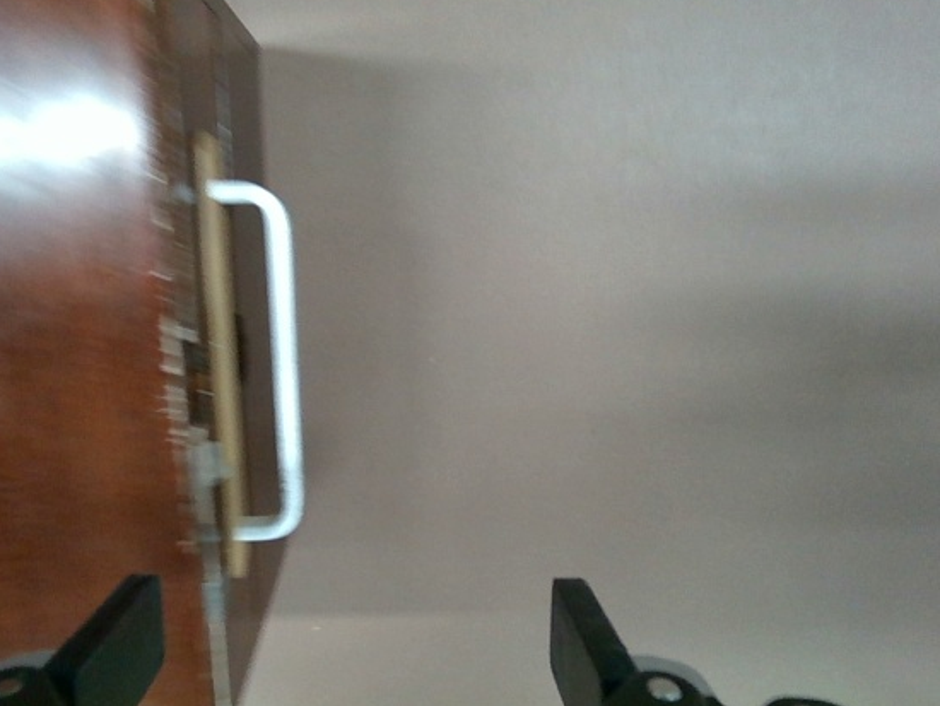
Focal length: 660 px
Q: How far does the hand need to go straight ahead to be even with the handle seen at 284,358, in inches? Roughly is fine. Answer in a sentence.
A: The approach-axis offset between the TCP and the handle seen at 284,358 is 6 inches.
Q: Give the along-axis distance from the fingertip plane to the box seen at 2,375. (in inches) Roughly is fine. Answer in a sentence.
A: Only counting the approach direction, the box seen at 2,375 is forward of the fingertip plane by 3 inches.
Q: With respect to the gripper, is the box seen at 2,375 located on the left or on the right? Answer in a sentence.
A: To center on the box seen at 2,375, the arm must translate left.
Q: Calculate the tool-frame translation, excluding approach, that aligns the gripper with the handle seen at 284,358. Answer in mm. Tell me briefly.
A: Go 41 millimeters left and 53 millimeters up.
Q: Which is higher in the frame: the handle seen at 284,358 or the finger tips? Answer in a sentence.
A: The handle seen at 284,358 is higher in the frame.
